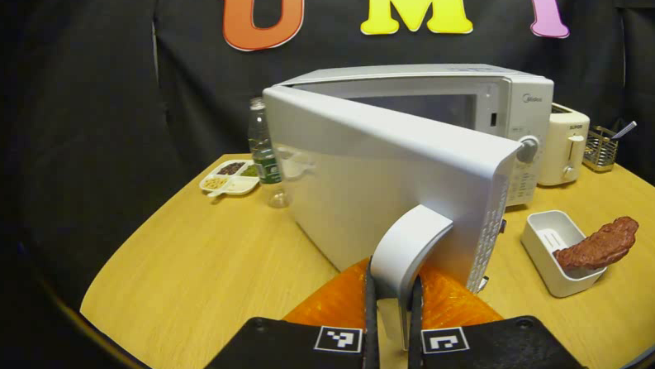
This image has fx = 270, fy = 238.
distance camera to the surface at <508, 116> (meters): 0.272
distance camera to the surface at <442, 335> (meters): 0.067
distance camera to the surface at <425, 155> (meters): 0.110
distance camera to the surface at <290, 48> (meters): 0.655
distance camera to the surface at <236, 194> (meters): 0.531
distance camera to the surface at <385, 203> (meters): 0.151
